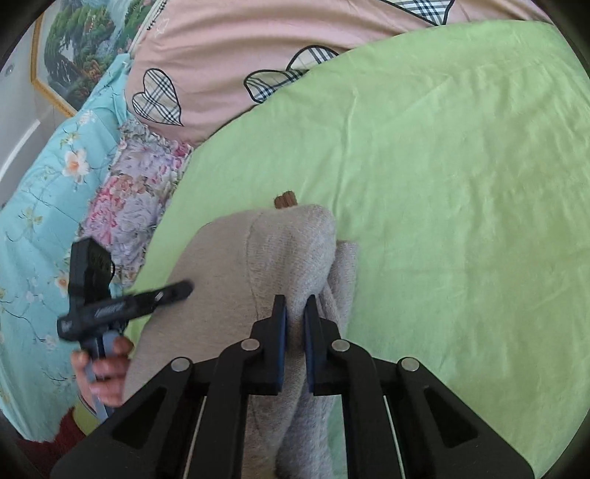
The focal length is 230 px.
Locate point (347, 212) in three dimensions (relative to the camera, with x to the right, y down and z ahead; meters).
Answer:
(0.046, -0.025, 0.186)

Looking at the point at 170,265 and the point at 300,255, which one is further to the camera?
the point at 170,265

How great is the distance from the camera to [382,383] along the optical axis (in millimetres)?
63

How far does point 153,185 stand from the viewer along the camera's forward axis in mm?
519

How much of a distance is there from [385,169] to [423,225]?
0.065 metres

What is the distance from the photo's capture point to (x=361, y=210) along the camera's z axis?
18.0cm

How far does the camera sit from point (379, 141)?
0.652 ft

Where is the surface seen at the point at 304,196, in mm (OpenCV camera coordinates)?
(12, -46, 225)

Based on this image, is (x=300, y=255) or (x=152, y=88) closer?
(x=300, y=255)

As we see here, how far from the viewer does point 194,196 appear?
41.3 cm

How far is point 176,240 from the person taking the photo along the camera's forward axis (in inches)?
15.55

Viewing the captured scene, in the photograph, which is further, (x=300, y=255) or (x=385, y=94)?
(x=385, y=94)

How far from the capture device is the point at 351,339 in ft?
0.444

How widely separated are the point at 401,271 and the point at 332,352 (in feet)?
0.290

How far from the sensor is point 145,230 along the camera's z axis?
1.719ft

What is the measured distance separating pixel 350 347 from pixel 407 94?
0.863ft

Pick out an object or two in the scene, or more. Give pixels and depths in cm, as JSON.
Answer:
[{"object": "green sheet", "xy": [443, 184], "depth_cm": 14.6}]

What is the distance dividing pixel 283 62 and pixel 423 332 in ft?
1.424
